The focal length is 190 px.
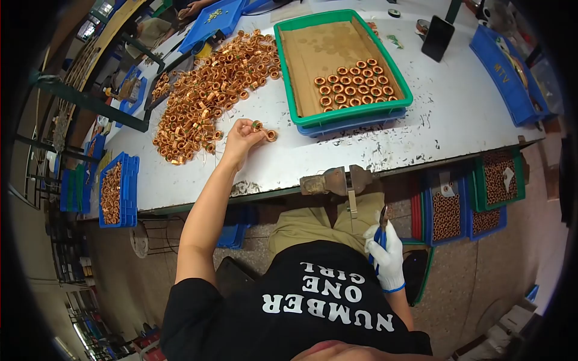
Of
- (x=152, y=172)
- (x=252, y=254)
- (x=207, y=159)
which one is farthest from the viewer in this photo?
(x=252, y=254)

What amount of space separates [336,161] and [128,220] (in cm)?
82.4

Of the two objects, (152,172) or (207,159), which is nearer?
(207,159)

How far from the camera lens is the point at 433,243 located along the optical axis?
66.5 centimetres

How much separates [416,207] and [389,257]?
78.6cm

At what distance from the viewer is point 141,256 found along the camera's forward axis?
37.26 inches

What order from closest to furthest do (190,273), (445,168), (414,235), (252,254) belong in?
1. (190,273)
2. (445,168)
3. (414,235)
4. (252,254)

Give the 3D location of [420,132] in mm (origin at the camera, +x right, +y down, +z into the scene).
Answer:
(316, -120, 364)

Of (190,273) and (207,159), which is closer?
(190,273)

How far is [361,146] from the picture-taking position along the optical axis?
40.0 centimetres

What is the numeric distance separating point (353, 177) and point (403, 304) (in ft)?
1.032

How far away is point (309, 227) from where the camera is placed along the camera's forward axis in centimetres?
57.6

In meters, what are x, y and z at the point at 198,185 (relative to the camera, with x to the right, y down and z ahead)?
(-0.280, 0.014, 0.500)

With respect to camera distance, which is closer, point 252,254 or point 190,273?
point 190,273

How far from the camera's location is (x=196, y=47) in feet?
1.876

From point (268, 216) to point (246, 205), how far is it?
190mm

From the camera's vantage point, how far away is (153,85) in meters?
0.701

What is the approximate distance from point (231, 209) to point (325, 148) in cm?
80.4

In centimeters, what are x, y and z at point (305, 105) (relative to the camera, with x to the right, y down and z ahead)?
(2.8, -16.0, 37.1)

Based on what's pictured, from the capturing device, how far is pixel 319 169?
417mm

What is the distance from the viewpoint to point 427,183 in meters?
0.776

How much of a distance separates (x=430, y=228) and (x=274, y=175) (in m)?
0.780

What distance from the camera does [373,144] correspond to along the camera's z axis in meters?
0.392
